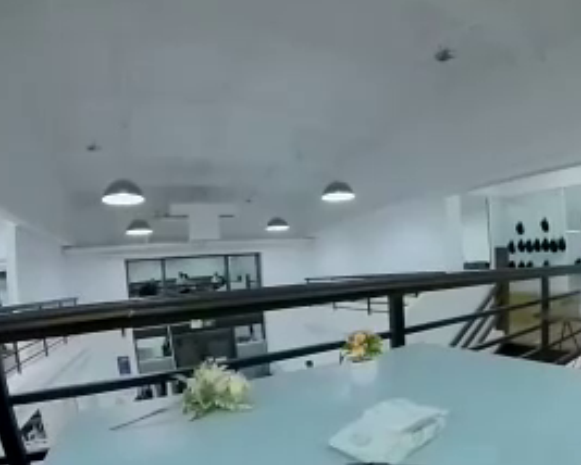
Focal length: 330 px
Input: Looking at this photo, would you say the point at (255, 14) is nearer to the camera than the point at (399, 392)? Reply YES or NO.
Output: NO
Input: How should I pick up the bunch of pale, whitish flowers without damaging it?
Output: Hold it gently from low down near its base, so the delicate petals don't get crushed.
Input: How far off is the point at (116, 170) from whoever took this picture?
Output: 5.49 meters.
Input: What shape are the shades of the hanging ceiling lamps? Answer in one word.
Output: Dome
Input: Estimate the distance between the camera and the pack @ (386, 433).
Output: About 0.41 meters from the camera.
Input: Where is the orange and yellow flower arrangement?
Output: It is on the light blue table, next to the dark railing.
